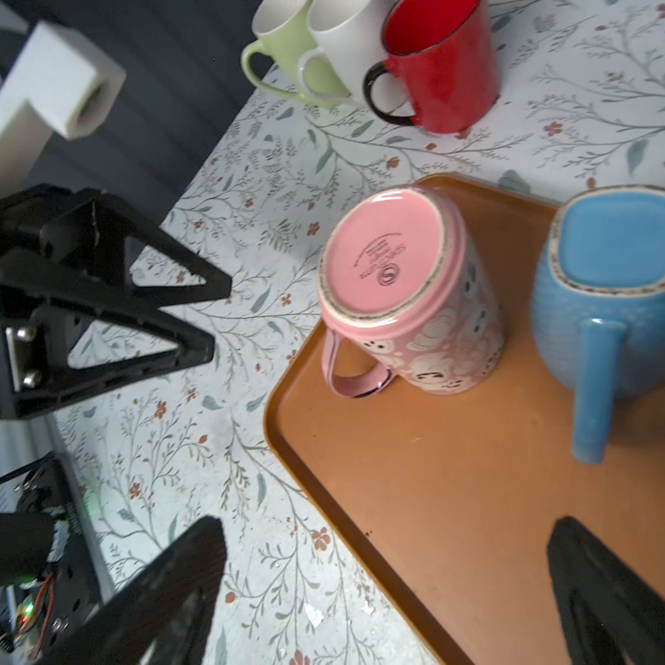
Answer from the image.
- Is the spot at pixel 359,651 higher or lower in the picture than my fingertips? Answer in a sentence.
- In the picture, the spot at pixel 359,651 appears lower than the fingertips.
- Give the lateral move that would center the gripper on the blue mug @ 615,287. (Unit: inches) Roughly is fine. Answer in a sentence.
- The TCP must translate sideways to align with the blue mug @ 615,287, by 4 inches to the right.
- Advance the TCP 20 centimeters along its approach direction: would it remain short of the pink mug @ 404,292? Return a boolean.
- false
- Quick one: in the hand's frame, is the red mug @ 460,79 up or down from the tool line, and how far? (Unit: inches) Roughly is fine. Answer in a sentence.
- For the arm to point straight at the red mug @ 460,79, its up/down shift in the gripper frame is 5 inches up.
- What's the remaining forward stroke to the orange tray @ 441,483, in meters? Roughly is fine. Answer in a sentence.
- Along where the gripper points, the separation between its tips and the orange tray @ 441,483 is 0.12 meters.
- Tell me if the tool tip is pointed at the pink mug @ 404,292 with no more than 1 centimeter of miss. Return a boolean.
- false
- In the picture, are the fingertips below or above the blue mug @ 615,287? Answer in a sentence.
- The fingertips appear below the blue mug @ 615,287 in the picture.
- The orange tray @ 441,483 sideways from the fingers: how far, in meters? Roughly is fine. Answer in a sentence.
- Lining my fingers up with the orange tray @ 441,483 takes a sideways move of 0.04 meters to the right.
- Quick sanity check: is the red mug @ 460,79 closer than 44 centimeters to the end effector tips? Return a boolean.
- true
